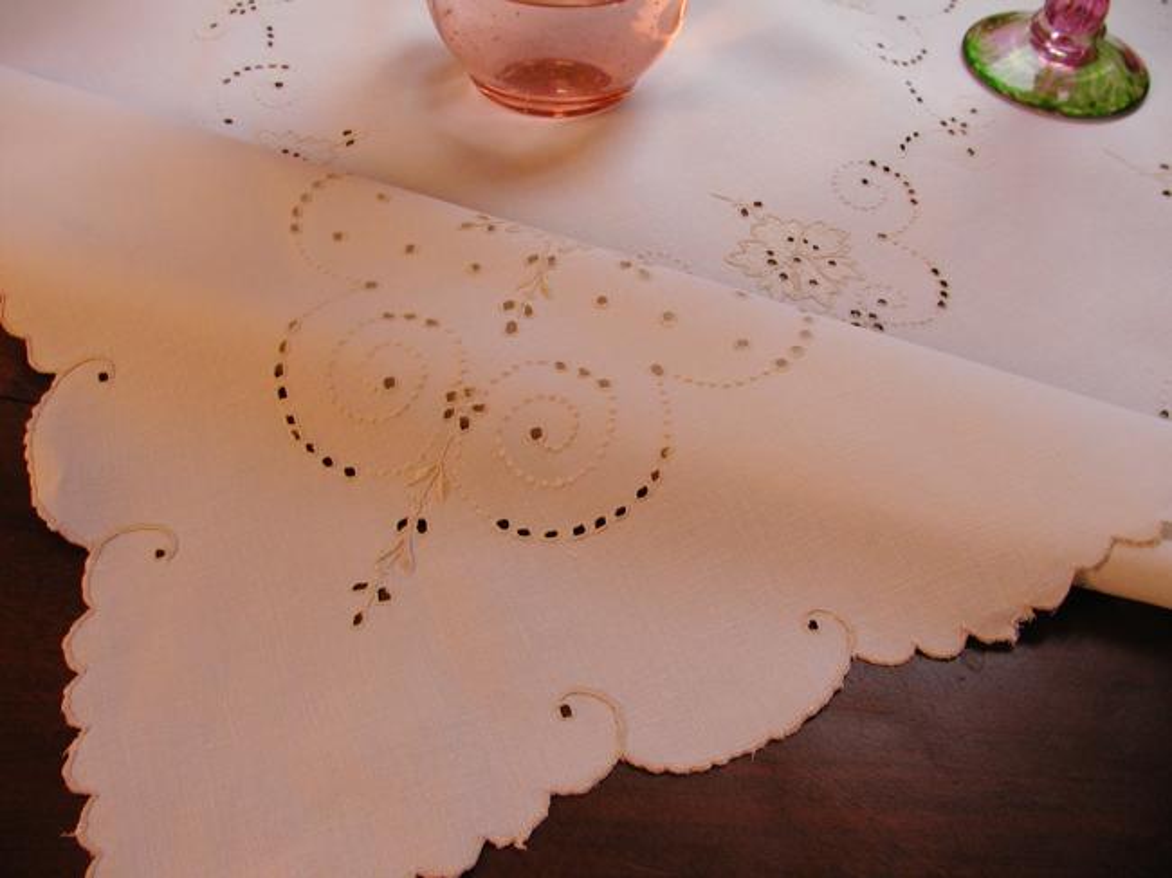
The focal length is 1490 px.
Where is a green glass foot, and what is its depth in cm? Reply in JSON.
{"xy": [1053, 78], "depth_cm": 55.4}
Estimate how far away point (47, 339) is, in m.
0.449
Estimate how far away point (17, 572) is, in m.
0.414
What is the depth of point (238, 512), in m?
0.425
